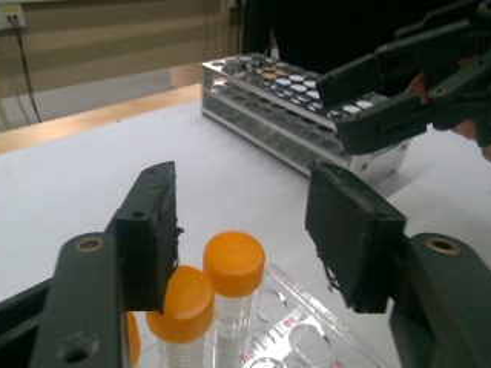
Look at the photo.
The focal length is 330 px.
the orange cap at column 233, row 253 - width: 19 millimetres.
